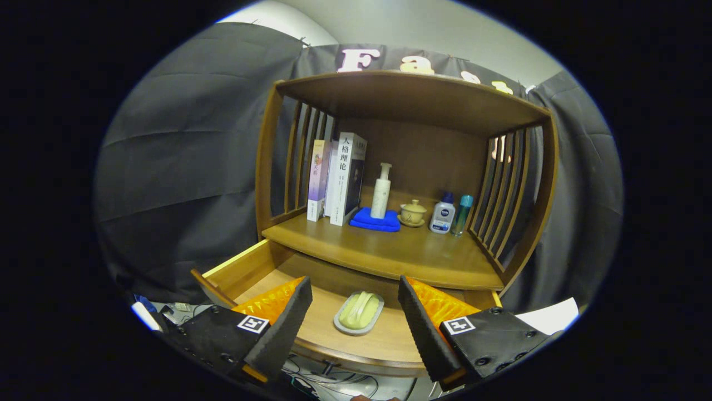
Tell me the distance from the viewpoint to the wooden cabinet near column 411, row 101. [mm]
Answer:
Around 334 mm.
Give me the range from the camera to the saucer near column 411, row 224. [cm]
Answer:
Close to 51.1 cm.
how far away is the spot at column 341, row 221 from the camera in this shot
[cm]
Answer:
Its depth is about 45.7 cm.
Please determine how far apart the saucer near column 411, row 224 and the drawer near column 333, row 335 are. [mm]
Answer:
About 389 mm, straight-line.
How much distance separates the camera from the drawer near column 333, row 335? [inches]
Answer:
The camera is 9.2 in from the drawer near column 333, row 335.
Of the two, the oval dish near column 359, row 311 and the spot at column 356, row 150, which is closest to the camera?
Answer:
Closer: the oval dish near column 359, row 311
